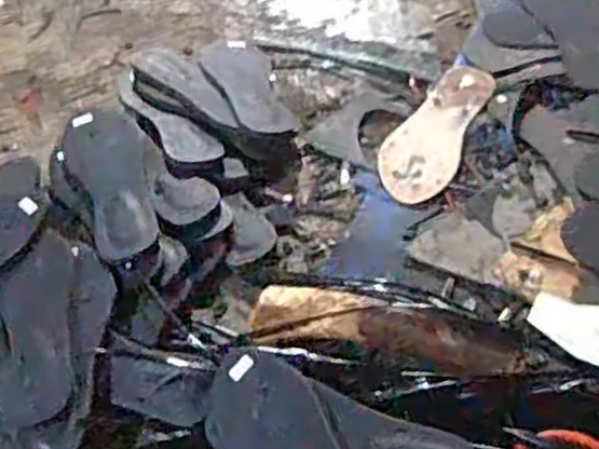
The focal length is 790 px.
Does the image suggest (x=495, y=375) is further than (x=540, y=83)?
No

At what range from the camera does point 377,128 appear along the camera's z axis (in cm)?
98.1

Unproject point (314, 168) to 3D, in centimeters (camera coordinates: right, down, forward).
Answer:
(1.8, -6.7, 95.8)

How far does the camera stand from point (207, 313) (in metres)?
0.834

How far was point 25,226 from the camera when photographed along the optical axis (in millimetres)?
867

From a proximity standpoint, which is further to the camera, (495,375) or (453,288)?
(453,288)

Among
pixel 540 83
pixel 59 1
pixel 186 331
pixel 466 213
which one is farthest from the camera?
pixel 59 1

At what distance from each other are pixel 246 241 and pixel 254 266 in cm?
3.3

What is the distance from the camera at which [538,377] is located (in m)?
0.724

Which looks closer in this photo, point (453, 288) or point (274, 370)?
point (274, 370)

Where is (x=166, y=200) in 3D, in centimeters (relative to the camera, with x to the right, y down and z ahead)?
(-14.9, -2.7, 88.6)

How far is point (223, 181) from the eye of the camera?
92.3 centimetres

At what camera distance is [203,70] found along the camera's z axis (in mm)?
1035

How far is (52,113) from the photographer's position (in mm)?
1066

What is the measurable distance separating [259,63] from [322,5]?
0.158m

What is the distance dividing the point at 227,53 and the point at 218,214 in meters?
0.287

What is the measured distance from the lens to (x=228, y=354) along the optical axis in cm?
77.3

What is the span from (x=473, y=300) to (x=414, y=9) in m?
0.491

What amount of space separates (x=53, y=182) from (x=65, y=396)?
25.4 centimetres

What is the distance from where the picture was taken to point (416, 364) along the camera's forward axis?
748 millimetres

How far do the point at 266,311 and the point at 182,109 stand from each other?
0.314m

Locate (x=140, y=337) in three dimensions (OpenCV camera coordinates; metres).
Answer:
(-0.161, 0.114, 0.800)

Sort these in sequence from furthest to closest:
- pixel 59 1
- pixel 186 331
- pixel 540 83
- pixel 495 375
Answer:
pixel 59 1
pixel 540 83
pixel 186 331
pixel 495 375
